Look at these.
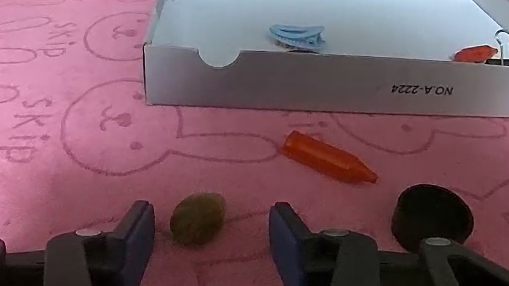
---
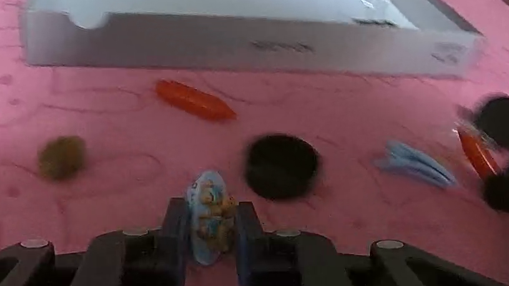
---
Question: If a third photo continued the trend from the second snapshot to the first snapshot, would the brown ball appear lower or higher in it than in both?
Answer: lower

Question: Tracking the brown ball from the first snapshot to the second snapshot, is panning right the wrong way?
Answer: yes

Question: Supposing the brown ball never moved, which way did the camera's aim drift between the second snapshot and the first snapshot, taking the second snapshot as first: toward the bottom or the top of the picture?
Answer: the top

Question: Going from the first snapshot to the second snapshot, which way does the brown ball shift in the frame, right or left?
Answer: left

